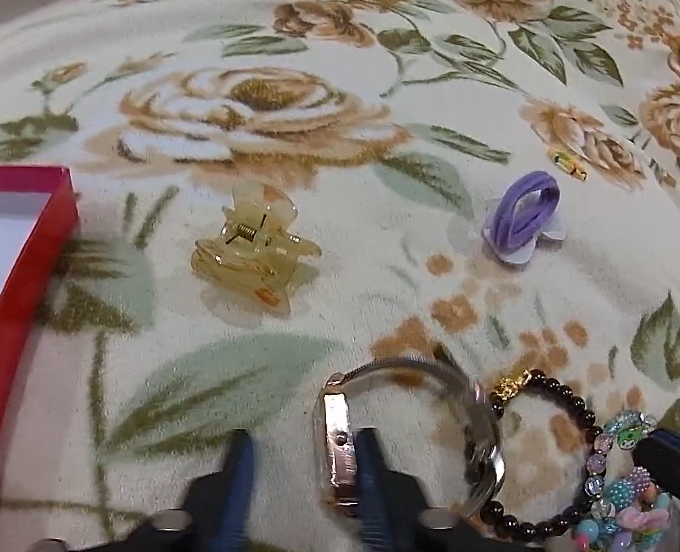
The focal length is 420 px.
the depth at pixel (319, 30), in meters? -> 0.237 m.
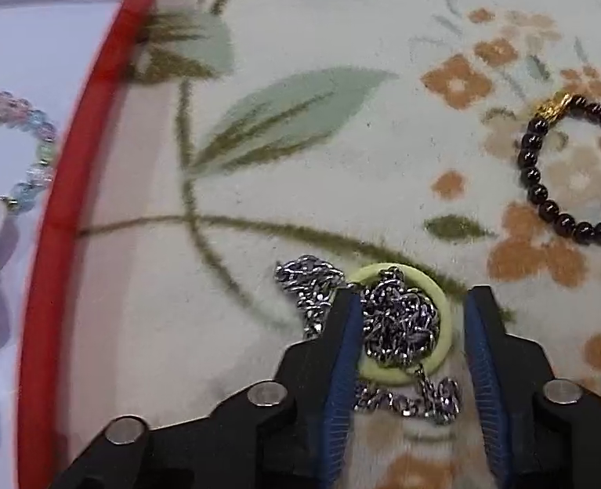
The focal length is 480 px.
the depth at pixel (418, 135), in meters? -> 0.167 m.
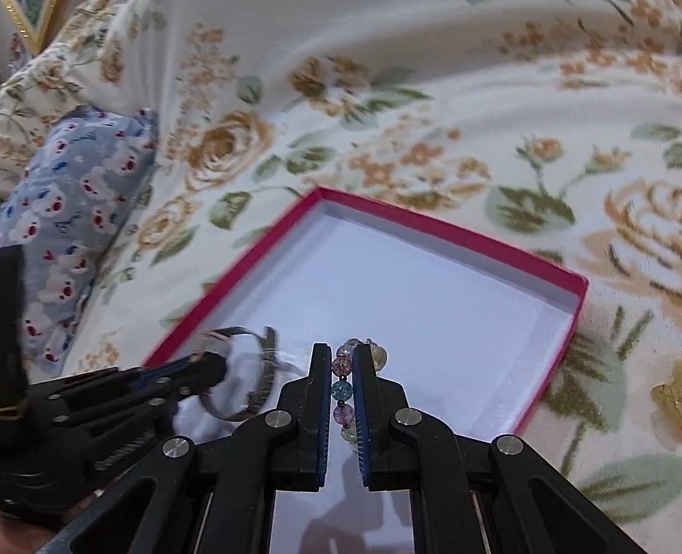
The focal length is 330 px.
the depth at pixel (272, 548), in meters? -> 0.131 m.
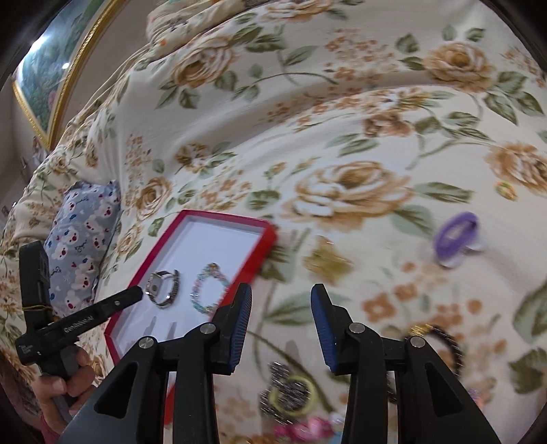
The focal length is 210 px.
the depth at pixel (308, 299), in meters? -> 0.186 m.
